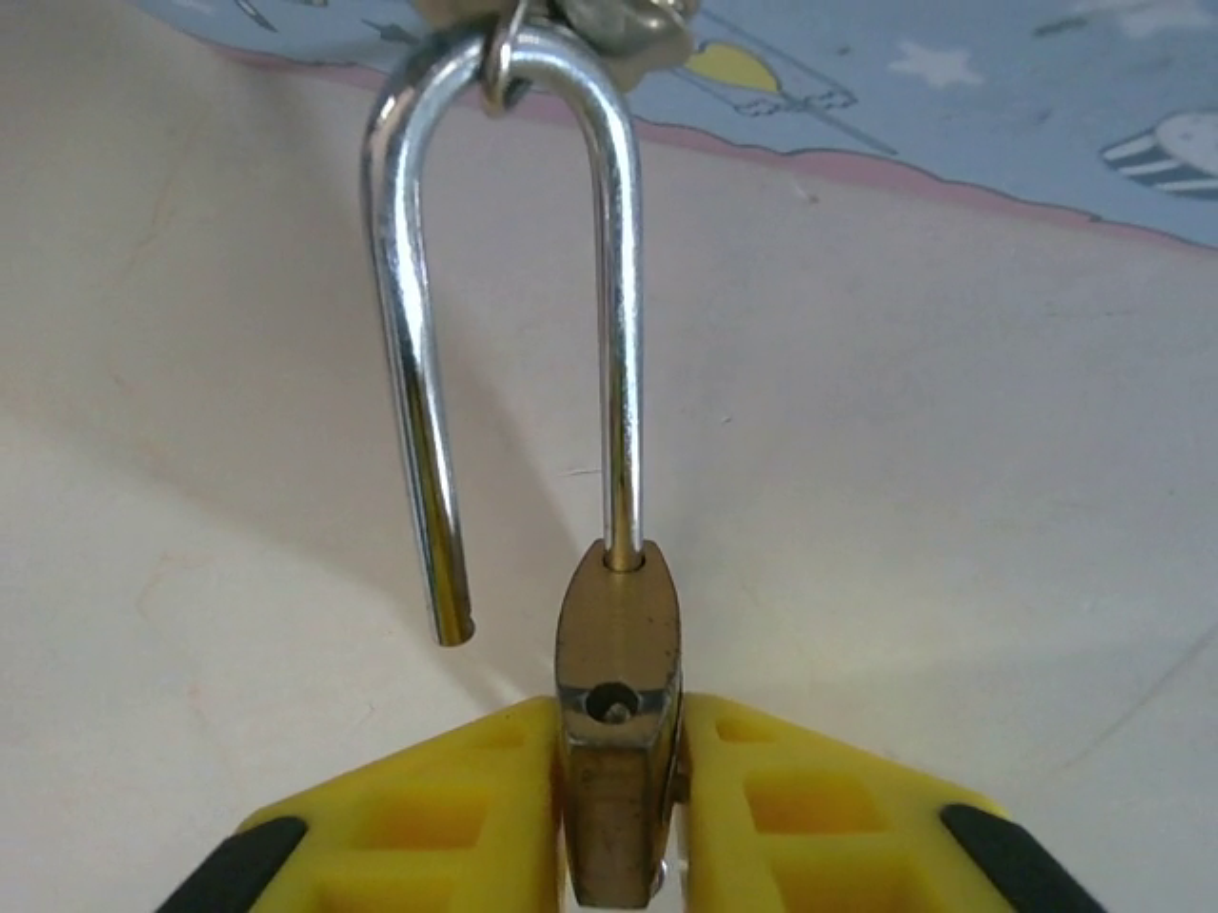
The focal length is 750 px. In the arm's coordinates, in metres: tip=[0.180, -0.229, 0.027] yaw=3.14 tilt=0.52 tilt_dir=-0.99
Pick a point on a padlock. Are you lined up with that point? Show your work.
Padlock: pixel (617, 638)
Spot straight below the gripper: (623, 729)
Gap right in the picture: about 0.003 m
Gap up in the picture: about 0.015 m
Picture right, in the arm's axes = (cos(yaw), sin(yaw)) = (cos(3.14), sin(3.14)) = (-1.000, 0.002)
Picture up, in the arm's axes = (-sin(yaw), cos(yaw)) = (-0.002, -1.000)
Move = gap right * picture right + gap up * picture up = 0.003 * (-1.000, 0.002) + 0.015 * (-0.002, -1.000) = (-0.003, -0.015) m
Goal = tip + move = (0.180, -0.229) + (-0.003, -0.015) = (0.177, -0.244) m
Length of the move = sqrt((-0.003)^2 + (-0.015)^2) = 0.015 m
Lined up (within 0.02 m)? 0.015 < 0.02, so yes
